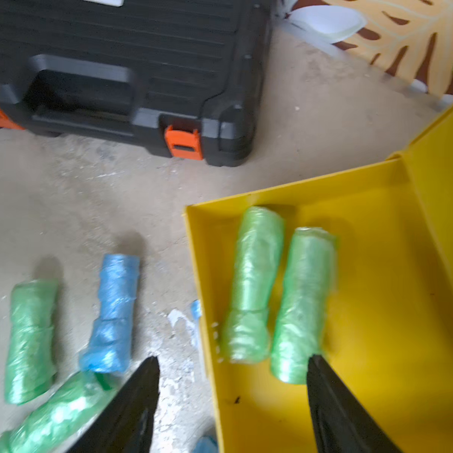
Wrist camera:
how much do i slide the jaws over and up or down so they're lined up on the hard black case seen at <144, 70>
Give it in cm. Jog 9.4 cm to the left and 10.5 cm up.
fingertips to the hard black case seen at <144, 70>, forward component along the tool axis only? Give it in cm. About 24.0 cm along the axis.
Looking at this frame, how far are the fingertips from the green roll seen at <312, 250>? Give it in cm. I estimate 11.7 cm.
